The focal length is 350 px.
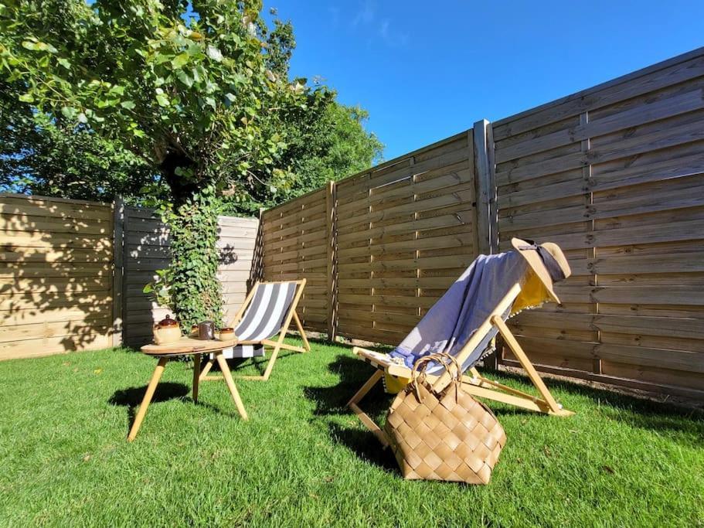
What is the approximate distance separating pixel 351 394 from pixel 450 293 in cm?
110

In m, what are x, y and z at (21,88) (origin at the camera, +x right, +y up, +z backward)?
(-7.31, 3.88, -7.69)

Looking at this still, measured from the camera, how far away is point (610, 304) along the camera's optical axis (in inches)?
102

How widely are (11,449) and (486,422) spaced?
2.61m

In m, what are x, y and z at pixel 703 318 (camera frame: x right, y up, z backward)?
(2.25, -0.35, -2.23)

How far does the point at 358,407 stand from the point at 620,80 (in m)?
3.04

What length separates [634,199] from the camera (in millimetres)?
2492

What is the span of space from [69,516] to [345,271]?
149 inches

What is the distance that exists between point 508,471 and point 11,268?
19.8ft

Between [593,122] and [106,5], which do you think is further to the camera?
[106,5]

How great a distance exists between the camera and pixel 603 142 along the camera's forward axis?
2.63 meters

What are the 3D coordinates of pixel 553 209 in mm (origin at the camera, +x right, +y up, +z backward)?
(1669, 454, -2879)

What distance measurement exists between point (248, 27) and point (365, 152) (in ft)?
70.8

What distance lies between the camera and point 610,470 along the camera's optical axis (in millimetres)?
1559

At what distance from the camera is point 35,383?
3.36 metres

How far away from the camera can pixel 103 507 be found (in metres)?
1.43

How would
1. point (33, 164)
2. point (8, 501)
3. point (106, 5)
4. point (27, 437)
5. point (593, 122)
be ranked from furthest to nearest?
point (33, 164), point (106, 5), point (593, 122), point (27, 437), point (8, 501)

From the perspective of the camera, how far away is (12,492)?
157cm

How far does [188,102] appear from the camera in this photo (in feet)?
11.5

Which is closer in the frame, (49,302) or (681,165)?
(681,165)

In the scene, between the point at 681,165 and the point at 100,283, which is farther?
the point at 100,283

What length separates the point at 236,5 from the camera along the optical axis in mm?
3967

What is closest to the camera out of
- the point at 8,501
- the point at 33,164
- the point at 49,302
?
the point at 8,501
